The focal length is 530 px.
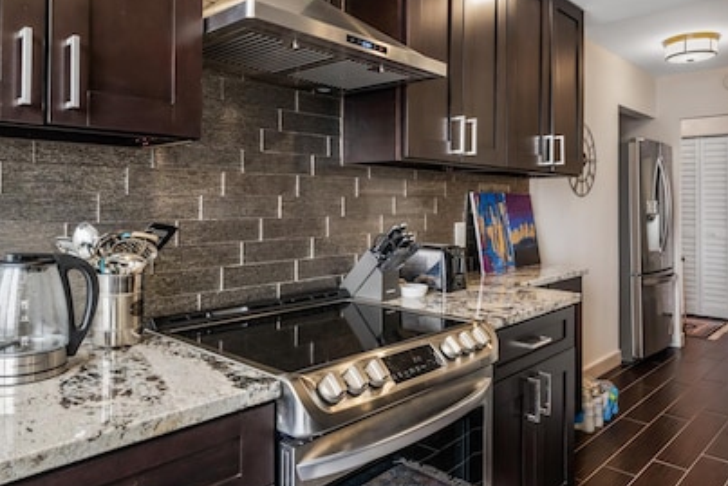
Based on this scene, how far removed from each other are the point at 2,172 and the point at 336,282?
129 centimetres

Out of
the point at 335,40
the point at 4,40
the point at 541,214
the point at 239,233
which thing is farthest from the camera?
the point at 541,214

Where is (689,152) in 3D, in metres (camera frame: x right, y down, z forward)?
(3.77, -1.06, 6.14)

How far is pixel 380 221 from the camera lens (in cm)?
250

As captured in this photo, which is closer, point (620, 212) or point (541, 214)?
point (541, 214)

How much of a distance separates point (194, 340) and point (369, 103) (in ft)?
3.85

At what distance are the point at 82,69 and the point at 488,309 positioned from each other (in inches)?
60.2

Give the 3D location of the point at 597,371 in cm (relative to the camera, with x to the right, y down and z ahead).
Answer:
(180, 98, 423)

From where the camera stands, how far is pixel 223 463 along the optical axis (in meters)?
1.12

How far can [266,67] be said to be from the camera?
1.82 meters

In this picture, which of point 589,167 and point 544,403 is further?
point 589,167

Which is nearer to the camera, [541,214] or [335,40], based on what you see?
[335,40]

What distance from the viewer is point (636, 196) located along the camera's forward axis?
449 centimetres

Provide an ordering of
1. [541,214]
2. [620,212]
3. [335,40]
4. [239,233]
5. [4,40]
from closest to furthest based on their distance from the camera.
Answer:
[4,40] → [335,40] → [239,233] → [541,214] → [620,212]

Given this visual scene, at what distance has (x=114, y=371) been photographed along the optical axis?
4.06ft

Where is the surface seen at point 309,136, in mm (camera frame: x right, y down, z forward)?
(-222, -442, 2153)

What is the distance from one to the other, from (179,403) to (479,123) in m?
1.85

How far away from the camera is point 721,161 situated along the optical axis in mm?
5925

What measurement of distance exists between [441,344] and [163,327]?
0.85 metres

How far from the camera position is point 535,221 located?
3.55 meters

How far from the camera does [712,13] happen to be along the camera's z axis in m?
3.36

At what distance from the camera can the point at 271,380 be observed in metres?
1.21

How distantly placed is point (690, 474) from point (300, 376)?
2.50 m
